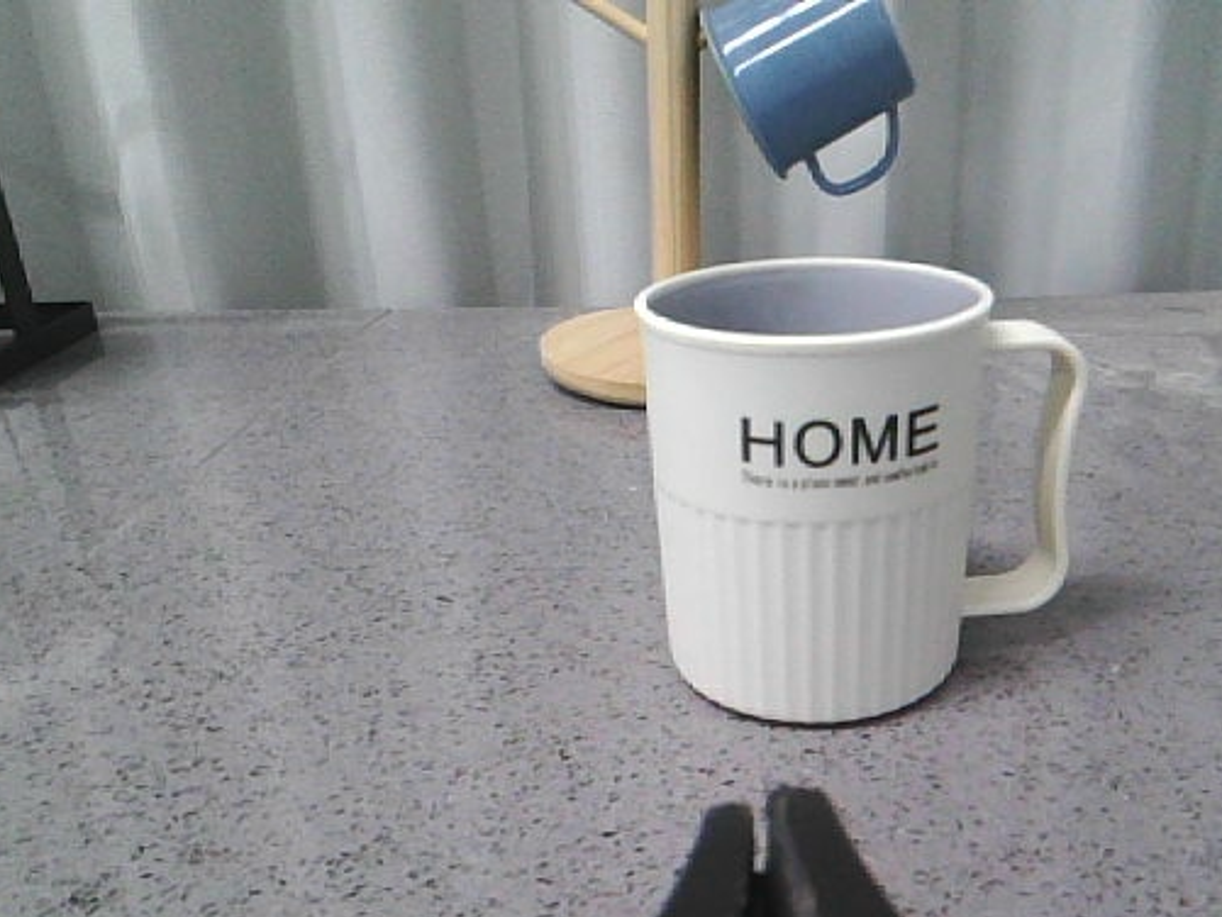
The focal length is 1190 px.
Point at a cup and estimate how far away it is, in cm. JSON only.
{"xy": [811, 384], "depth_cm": 23.6}
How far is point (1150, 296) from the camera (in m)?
0.653
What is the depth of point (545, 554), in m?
0.368
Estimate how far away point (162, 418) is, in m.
0.502
